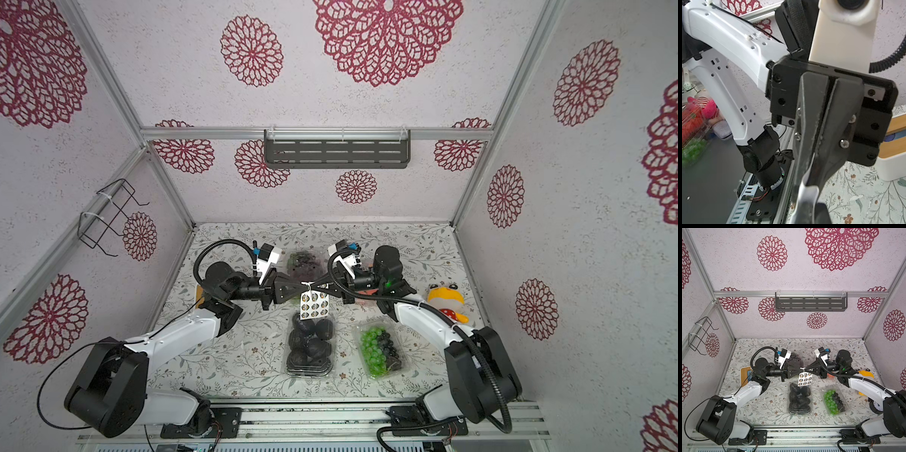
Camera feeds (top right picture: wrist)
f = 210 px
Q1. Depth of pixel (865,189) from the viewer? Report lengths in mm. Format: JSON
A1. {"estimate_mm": 445}

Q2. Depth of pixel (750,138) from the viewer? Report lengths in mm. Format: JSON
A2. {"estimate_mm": 465}

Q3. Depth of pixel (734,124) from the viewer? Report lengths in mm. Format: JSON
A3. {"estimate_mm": 454}

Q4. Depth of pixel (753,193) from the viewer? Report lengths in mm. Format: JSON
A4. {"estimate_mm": 563}

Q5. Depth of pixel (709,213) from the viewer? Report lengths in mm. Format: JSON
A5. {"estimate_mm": 563}

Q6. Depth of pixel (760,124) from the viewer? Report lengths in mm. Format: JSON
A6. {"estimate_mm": 477}

